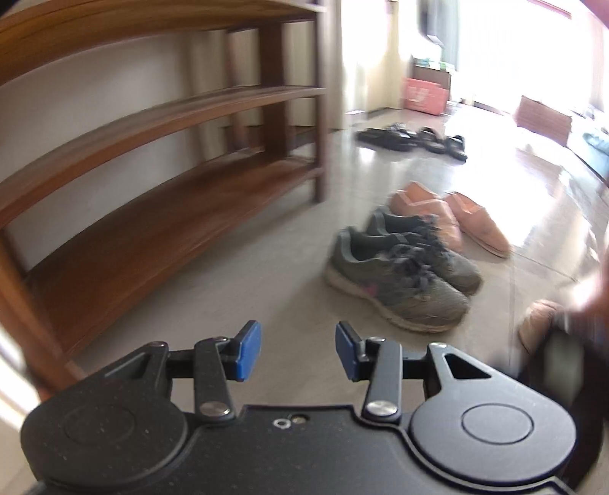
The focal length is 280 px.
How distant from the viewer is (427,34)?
6.623ft

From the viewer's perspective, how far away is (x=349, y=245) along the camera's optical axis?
0.430 metres

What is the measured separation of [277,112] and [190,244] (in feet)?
1.371

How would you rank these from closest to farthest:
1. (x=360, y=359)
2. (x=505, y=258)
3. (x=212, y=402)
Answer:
(x=212, y=402), (x=360, y=359), (x=505, y=258)

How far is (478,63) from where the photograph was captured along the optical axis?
2791 millimetres

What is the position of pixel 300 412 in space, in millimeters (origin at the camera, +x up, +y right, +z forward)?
(-36, 0, 60)

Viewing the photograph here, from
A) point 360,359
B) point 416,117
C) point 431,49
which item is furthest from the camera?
point 431,49

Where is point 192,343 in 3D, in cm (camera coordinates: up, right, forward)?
(-12.0, -16.0, 38.1)

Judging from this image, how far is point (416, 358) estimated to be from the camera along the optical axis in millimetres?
92

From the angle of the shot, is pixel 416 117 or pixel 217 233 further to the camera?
pixel 416 117

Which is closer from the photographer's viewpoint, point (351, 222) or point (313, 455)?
point (313, 455)

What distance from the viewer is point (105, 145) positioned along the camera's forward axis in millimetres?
231

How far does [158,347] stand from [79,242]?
18.80 inches

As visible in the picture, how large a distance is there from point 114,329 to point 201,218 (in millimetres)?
240

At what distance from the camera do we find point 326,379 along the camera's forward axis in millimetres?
347

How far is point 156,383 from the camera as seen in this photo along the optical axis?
0.067 m

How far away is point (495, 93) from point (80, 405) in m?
4.737

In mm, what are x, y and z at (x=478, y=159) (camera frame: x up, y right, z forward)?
(483, 840, 1110)

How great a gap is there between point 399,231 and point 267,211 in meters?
0.316

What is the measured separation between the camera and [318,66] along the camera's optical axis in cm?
48.9

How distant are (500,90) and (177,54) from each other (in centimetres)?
441.0

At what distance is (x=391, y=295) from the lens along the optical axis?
390 millimetres

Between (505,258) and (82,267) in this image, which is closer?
(82,267)
